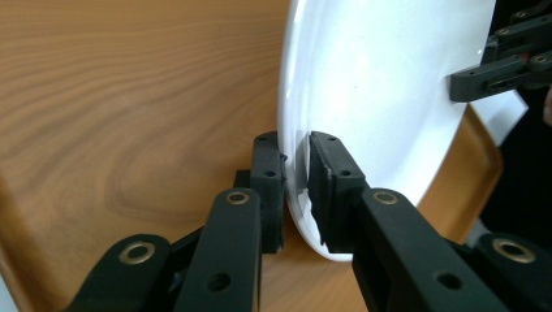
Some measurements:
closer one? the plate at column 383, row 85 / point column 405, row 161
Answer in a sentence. Between the plate at column 383, row 85 and point column 405, row 161, the one more in the foreground is the plate at column 383, row 85.
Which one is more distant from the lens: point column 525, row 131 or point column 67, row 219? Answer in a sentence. Of the pair point column 525, row 131 and point column 67, row 219, the one farther out is point column 525, row 131.
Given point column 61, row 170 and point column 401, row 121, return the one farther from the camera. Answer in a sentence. For point column 61, row 170 versus point column 401, row 121, the deeper object is point column 401, row 121.
